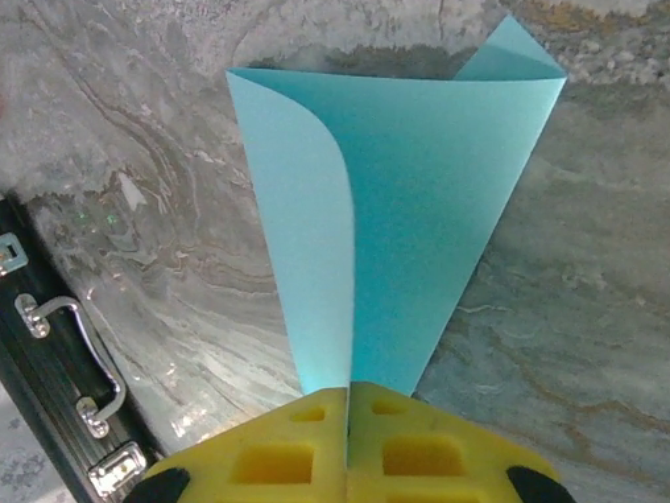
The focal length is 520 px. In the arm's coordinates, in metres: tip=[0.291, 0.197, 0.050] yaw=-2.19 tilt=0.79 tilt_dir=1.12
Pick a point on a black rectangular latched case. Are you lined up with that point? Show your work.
Black rectangular latched case: pixel (33, 333)
Going straight down, the gripper lands at: (454, 317)
Error right in the image ≈ -0.326 m
Error up in the image ≈ -0.197 m
Image right, in the arm's axes = (cos(yaw), sin(yaw)) = (cos(-2.19), sin(-2.19)) = (-0.580, -0.814)
Image up, in the arm's axes = (-sin(yaw), cos(yaw)) = (0.814, -0.580)
Move = error right · image right + error up · image up = -0.326 · (-0.580, -0.814) + (-0.197) · (0.814, -0.580) = (0.029, 0.380) m
Goal = tip + move = (0.291, 0.197) + (0.029, 0.380) = (0.320, 0.577) m
Distance to move = √(0.029² + 0.380²) = 0.381 m
Lined up (within 0.02 m)? 0.381 ≥ 0.02, so no
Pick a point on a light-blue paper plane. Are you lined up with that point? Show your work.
Light-blue paper plane: pixel (385, 178)
Going straight down, the gripper lands at: (454, 317)
Error right in the image ≈ -0.018 m
Error up in the image ≈ 0.030 m
Image right, in the arm's axes = (cos(yaw), sin(yaw)) = (cos(-2.19), sin(-2.19)) = (-0.580, -0.814)
Image up, in the arm's axes = (-sin(yaw), cos(yaw)) = (0.814, -0.580)
Move = error right · image right + error up · image up = -0.018 · (-0.580, -0.814) + 0.030 · (0.814, -0.580) = (0.035, -0.003) m
Goal = tip + move = (0.291, 0.197) + (0.035, -0.003) = (0.326, 0.194) m
Distance to move = √(0.035² + (-0.003)²) = 0.035 m
Lined up (within 0.02 m)? 0.035 ≥ 0.02, so no
